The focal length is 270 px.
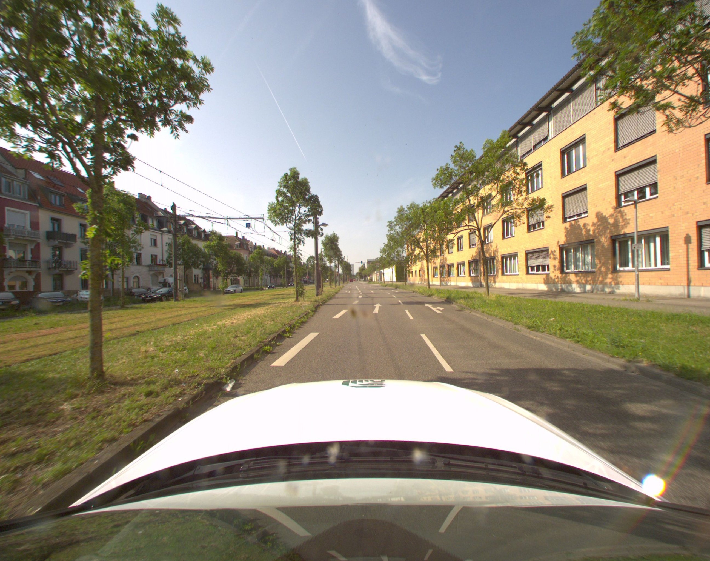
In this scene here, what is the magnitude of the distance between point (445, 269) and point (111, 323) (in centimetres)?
3965

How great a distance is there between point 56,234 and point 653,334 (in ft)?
161

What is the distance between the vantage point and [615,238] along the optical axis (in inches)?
596

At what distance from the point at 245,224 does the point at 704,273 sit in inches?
952

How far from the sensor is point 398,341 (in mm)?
6635

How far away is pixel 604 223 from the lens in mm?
15716

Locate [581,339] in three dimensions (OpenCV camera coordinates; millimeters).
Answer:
(4901, 1322, 5866)

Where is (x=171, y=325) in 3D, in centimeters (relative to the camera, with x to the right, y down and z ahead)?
(-701, 170, 990)

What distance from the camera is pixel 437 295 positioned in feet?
70.0

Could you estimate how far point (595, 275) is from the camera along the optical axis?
53.6 ft

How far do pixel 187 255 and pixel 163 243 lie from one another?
1472 cm

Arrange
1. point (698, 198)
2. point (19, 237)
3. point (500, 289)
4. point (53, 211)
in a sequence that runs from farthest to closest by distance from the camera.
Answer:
point (53, 211)
point (19, 237)
point (500, 289)
point (698, 198)

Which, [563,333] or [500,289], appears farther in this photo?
[500,289]

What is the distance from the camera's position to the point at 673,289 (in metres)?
12.4

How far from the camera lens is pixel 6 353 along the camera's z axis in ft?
20.7

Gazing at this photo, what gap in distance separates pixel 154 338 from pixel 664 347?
1135 cm

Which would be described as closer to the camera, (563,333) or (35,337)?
(563,333)

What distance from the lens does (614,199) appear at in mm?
15082

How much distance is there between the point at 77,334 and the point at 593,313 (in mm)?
17095

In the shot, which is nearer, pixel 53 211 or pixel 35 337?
pixel 35 337

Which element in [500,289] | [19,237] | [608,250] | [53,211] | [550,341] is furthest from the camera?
[53,211]

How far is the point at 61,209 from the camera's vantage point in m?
32.1

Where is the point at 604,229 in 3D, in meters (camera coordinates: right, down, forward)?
(14.47, -2.87, 15.70)
